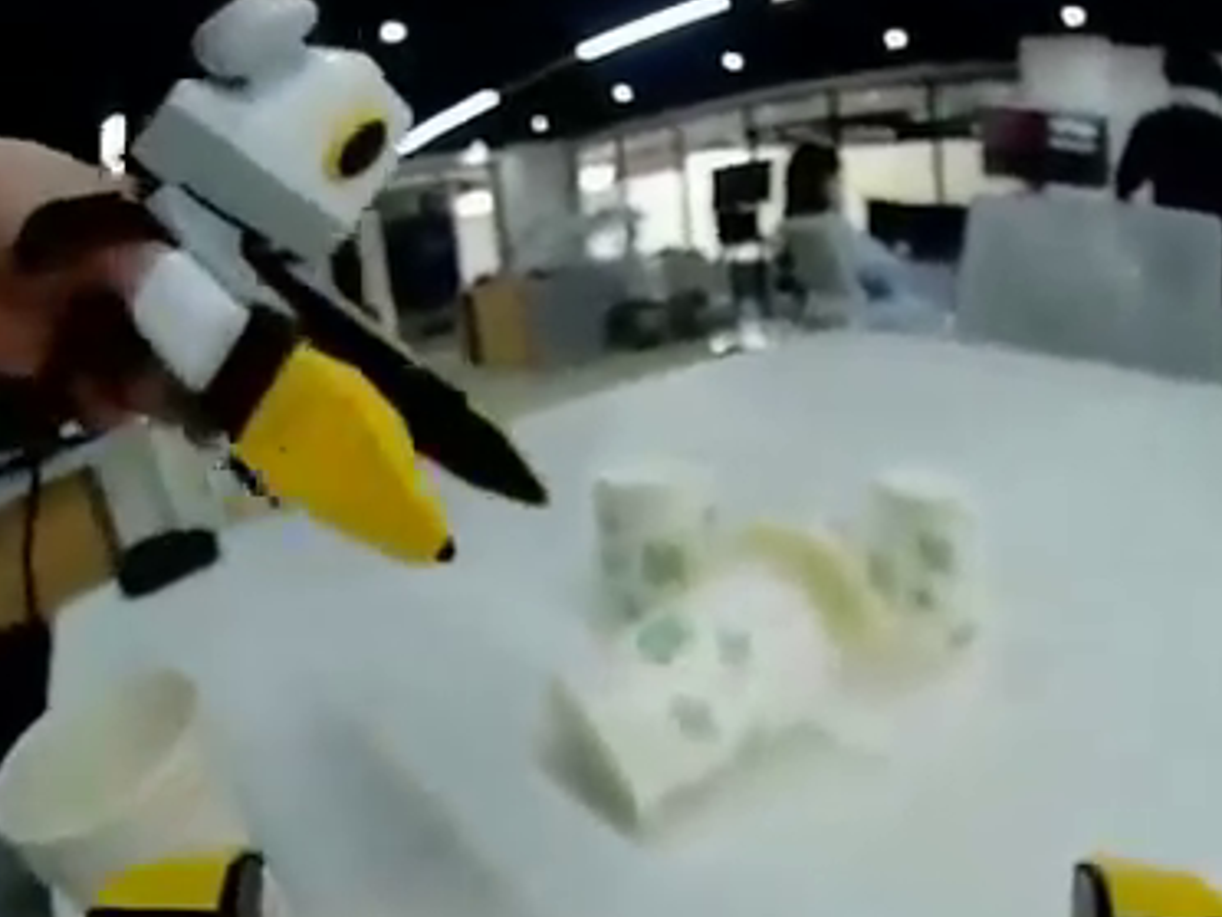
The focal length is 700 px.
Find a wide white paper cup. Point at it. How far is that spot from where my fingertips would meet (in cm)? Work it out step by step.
Where the fingertips would meet: pixel (717, 843), depth ≈ 12.8 cm
Wide white paper cup: pixel (730, 665), depth ≈ 21.7 cm
Ahead = object depth - fingertip depth = 21.7 - 12.8 = 8.9 cm
Right of the fingertips ≈ 1.1 cm
Down from the fingertips ≈ -2.2 cm
Total distance = sqrt(ahead^2 + right^2 + down^2) = sqrt(8.9^2 + 1.1^2 + (-2.2)^2) = 9.2 cm
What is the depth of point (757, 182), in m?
4.160
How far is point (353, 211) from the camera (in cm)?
19.6
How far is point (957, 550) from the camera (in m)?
0.246
